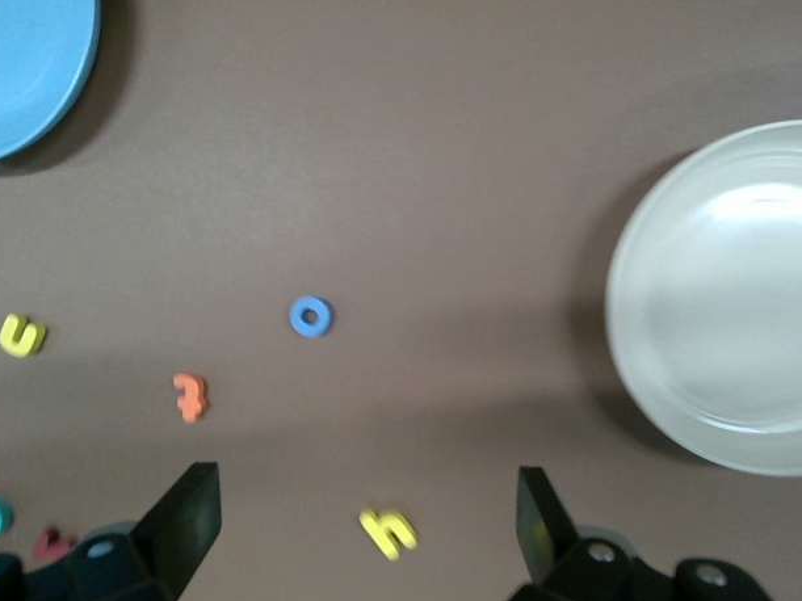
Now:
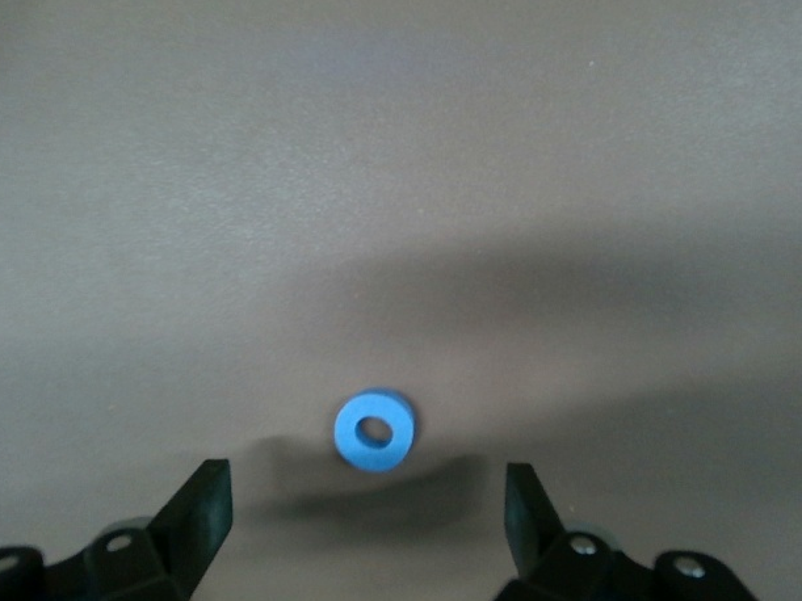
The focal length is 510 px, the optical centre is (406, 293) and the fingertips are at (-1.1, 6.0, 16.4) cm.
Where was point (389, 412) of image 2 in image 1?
[318, 308]
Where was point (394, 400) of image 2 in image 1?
[321, 303]
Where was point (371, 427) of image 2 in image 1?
[309, 314]
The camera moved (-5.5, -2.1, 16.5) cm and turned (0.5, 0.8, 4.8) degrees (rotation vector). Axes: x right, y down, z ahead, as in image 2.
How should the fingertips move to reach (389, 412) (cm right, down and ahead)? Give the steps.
Match in image 1: (318, 308)
Lens distortion: small
Without the rotation = (318, 308) rotated by (-0.5, -0.8, -4.8) degrees = (312, 320)
Shift in y = 320 − 412 = -92 px
Pixels from centre = 320 − 293 = 27 px
Depth = (focal length × move down − pixels from centre × move ahead) / shift = (510 × (-2.1) − 27 × 16.5) / (-92) = (-1071 − 445.5) / (-92) = -1516.5 / (-92) = 16.5 cm
Right of the camera = (x − centre x) × depth / focal length = (389 − 406) × 16.5 / 510 = -0.6 cm
Down from the camera = (y − centre y) × depth / focal length = (412 − 293) × 16.5 / 510 = 3.9 cm
From the fingertips = (right, down, depth) − fingertips = (-0.6, 3.9, 16.5) − (-1.1, 6.0, 16.4) = (0.5, -2.1, 0.1) cm
Would the fingertips close on that exact spot? no
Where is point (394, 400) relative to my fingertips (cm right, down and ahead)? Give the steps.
Match in image 1: (321, 303)
Lens distortion: small
Without the rotation = (321, 303) rotated by (-0.5, -0.8, -4.8) degrees = (315, 315)
Shift in y = 315 − 400 = -85 px
Pixels from centre = 315 − 293 = 22 px
Depth = (focal length × move down − pixels from centre × move ahead) / shift = (510 × (-2.1) − 22 × 16.5) / (-85) = (-1071 − 363) / (-85) = -1434 / (-85) = 16.9 cm
Right of the camera = (x − centre x) × depth / focal length = (394 − 406) × 16.9 / 510 = -0.4 cm
Down from the camera = (y − centre y) × depth / focal length = (400 − 293) × 16.9 / 510 = 3.5 cm
From the fingertips = (right, down, depth) − fingertips = (-0.4, 3.5, 16.9) − (-1.1, 6.0, 16.4) = (0.7, -2.5, 0.5) cm
Would the fingertips close on that exact spot? no
